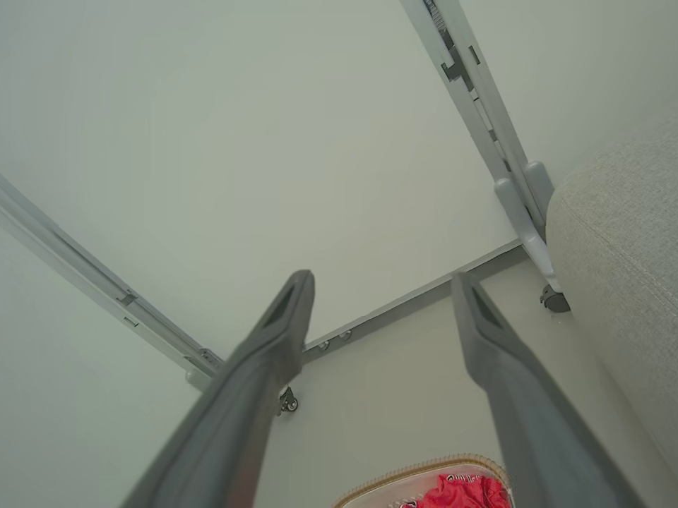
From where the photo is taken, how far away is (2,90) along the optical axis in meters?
0.753

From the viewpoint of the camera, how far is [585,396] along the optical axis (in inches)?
20.27

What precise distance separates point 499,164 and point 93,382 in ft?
3.278

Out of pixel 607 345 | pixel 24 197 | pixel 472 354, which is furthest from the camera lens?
pixel 24 197

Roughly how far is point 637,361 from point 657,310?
0.058 m

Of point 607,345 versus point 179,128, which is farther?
point 179,128

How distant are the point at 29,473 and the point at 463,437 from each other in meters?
0.787

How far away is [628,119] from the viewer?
0.619 m

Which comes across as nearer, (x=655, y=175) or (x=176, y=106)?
(x=655, y=175)

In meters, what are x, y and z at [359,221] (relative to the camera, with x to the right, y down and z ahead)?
(0.048, -0.075, 0.813)

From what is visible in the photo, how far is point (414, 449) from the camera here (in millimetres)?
649

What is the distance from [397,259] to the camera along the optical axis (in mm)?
853

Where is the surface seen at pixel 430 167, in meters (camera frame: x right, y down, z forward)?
(0.196, -0.185, 0.727)

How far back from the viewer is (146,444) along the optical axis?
819 millimetres

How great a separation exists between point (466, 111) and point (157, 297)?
921mm

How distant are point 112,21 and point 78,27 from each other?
0.072 m

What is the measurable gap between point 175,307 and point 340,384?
51.3 centimetres

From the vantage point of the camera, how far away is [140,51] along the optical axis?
68.3 cm

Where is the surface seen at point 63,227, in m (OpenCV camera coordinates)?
(-0.695, -0.067, 0.917)

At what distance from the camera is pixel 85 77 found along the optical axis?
0.720 metres

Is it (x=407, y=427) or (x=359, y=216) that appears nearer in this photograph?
(x=407, y=427)

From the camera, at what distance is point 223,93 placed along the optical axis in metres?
0.706

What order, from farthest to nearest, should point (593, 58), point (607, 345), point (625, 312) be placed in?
point (593, 58) > point (607, 345) > point (625, 312)
